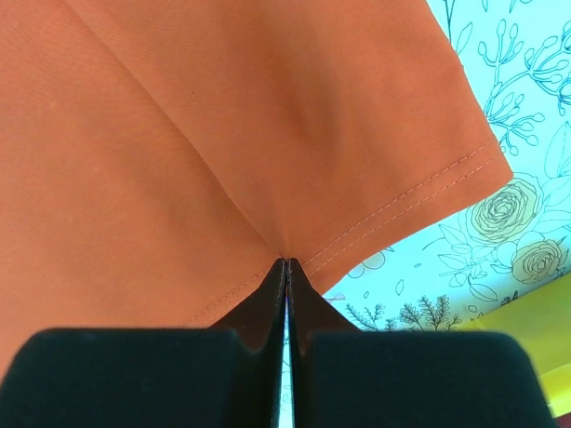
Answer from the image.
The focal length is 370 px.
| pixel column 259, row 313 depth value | 3.5 in |
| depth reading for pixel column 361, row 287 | 7.3 in |
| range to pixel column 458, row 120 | 5.2 in |
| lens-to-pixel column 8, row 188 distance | 5.7 in |
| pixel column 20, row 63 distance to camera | 5.0 in |
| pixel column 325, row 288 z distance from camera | 6.2 in |
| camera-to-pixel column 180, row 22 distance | 4.7 in |
